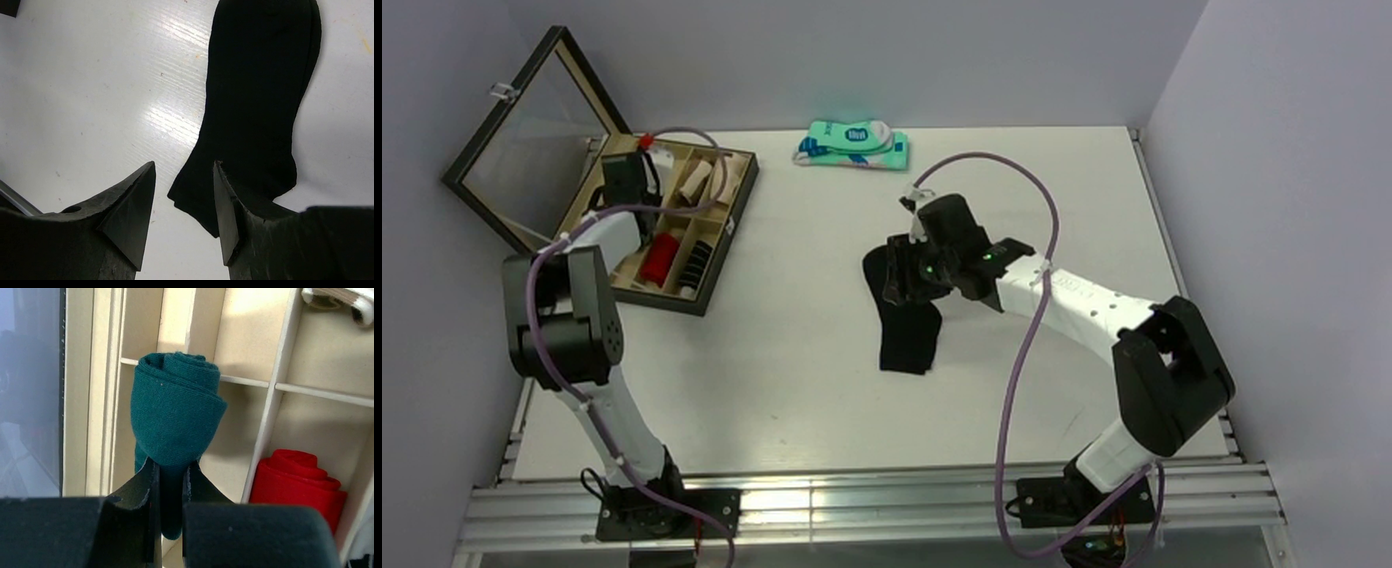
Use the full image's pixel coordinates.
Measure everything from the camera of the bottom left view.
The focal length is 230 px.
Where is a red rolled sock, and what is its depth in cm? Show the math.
Location: (299, 480)
Edge pixels: (257, 469), (344, 502)
Apparent size = √((344 - 257)² + (502 - 469)²) = 93 px
True size ≈ 5.5 cm
Distance from the camera = focal length × true size / apparent size = 230 × 5.5 / 93 = 13.6 cm
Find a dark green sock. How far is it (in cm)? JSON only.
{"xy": [175, 411], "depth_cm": 10.6}
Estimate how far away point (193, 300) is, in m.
0.141
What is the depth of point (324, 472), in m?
0.134
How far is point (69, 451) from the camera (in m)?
0.200
